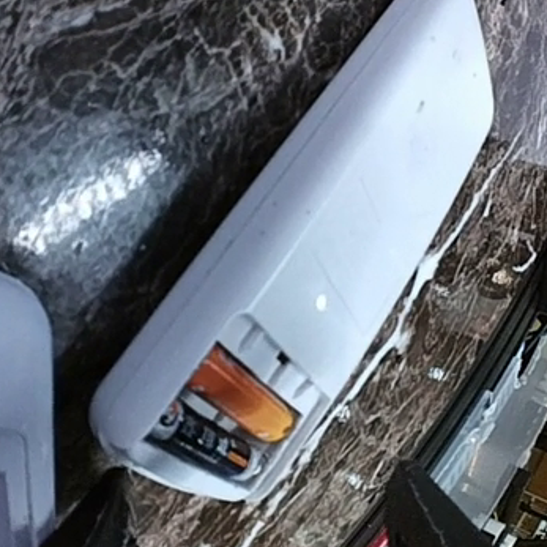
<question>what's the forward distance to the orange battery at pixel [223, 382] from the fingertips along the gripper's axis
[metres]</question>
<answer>around 0.009 metres</answer>
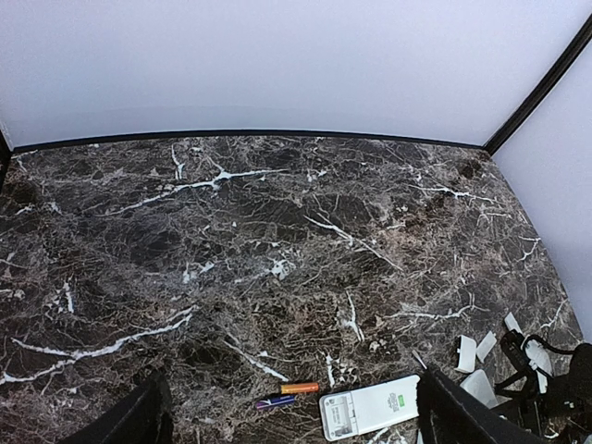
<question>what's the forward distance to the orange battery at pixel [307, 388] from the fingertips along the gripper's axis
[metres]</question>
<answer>around 0.156 metres</answer>
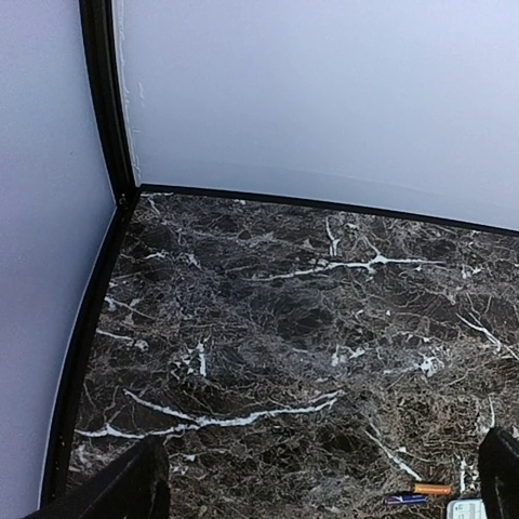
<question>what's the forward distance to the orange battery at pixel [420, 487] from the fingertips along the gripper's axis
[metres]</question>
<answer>around 0.142 metres</answer>
